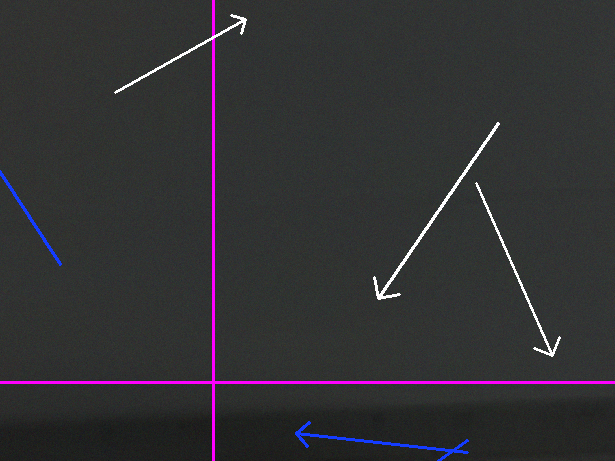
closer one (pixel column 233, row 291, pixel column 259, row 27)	pixel column 233, row 291
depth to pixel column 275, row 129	241 millimeters
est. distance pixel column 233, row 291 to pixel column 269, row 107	49 millimeters
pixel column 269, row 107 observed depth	245 millimeters
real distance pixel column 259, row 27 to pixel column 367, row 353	92 millimeters
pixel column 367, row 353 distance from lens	201 millimeters
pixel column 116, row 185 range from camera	231 millimeters
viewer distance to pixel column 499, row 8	266 millimeters
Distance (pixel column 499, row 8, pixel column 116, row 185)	93 millimeters
